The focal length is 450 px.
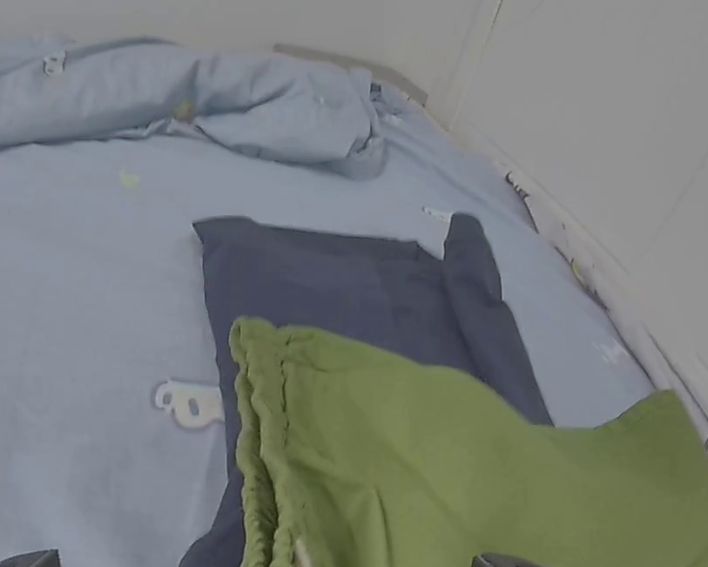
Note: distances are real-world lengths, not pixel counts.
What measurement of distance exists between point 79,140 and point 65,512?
1.458ft

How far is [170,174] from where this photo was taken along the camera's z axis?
17.35 inches

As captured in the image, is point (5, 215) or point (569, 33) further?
point (569, 33)

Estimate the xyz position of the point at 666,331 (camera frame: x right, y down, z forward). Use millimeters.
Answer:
(348, 43, 462)

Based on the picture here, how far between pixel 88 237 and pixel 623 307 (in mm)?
555

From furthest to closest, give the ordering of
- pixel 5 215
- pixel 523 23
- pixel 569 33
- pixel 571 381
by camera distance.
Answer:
pixel 523 23 → pixel 569 33 → pixel 571 381 → pixel 5 215

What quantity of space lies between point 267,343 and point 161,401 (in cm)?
7.0

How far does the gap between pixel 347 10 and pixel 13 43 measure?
1.029m

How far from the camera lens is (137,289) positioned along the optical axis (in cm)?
29.0

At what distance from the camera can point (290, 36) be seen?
130.7 centimetres

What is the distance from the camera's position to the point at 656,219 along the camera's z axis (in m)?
0.495

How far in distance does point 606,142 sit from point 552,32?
9.25 inches

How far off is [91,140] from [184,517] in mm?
455

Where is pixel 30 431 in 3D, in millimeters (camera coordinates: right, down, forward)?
(-160, 72, 180)

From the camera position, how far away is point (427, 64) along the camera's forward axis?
1.278m

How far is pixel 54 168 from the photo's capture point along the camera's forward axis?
389 millimetres

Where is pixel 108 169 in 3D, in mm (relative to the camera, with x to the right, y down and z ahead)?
(-245, -123, 415)

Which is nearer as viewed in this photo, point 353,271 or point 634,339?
point 353,271

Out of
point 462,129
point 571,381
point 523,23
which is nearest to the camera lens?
point 571,381

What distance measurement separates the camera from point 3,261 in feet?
0.871

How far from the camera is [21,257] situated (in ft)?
0.904

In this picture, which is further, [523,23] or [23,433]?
[523,23]

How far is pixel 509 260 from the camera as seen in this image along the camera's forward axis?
520mm
